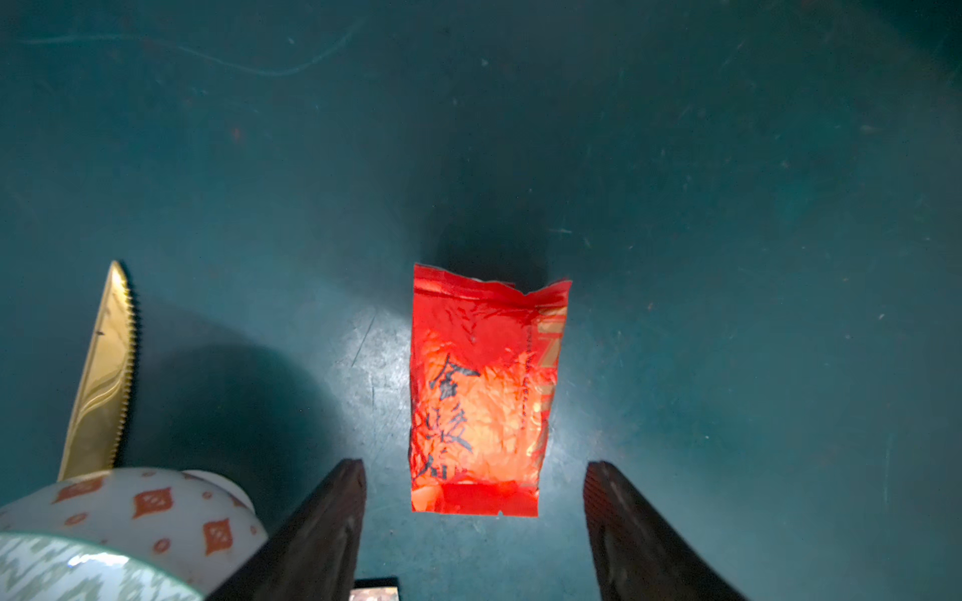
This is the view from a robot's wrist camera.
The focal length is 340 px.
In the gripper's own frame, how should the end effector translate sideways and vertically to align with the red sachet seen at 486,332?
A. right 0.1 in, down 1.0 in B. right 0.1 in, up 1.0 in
B
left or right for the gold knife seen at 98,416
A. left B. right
A
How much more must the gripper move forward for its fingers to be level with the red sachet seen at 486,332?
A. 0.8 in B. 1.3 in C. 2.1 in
B
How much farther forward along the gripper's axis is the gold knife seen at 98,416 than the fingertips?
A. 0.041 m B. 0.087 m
A
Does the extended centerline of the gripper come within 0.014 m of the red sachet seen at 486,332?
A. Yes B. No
B
